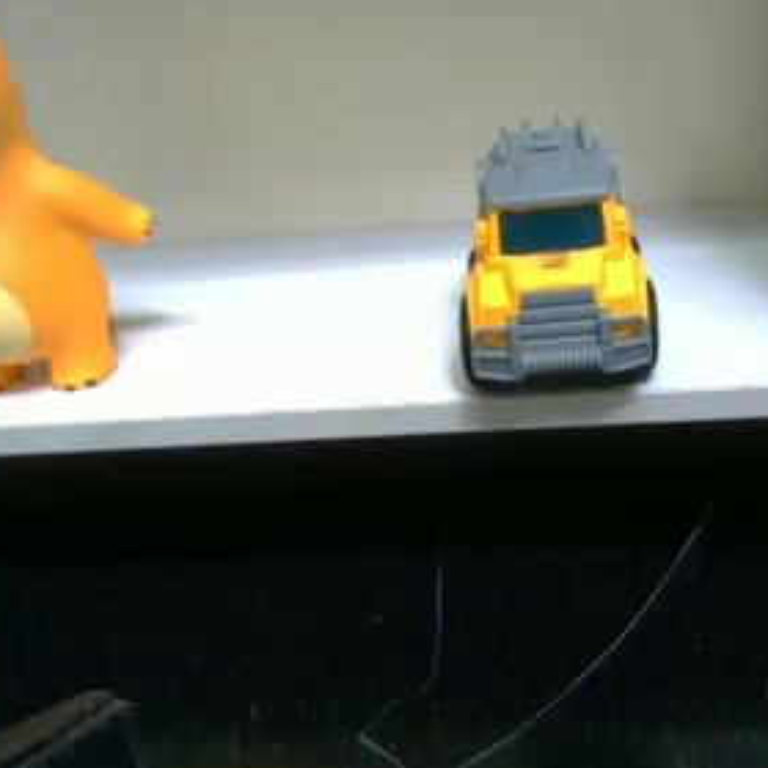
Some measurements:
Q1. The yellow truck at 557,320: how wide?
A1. 53 millimeters

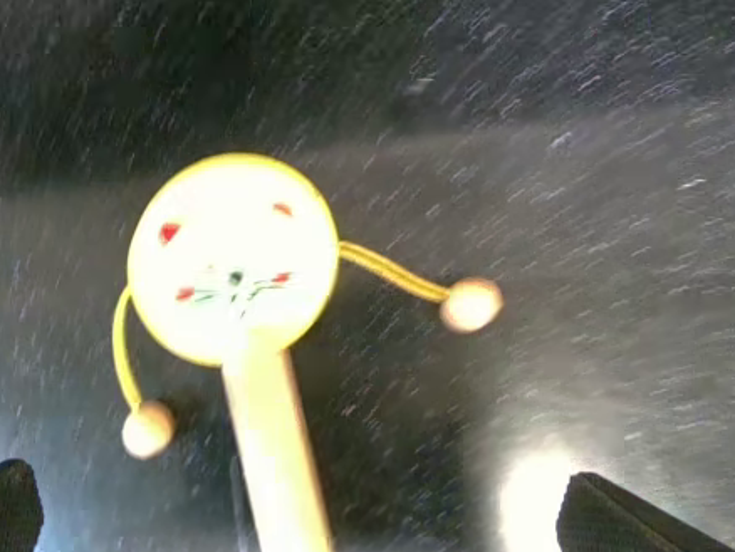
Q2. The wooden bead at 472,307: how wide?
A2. 15 millimeters

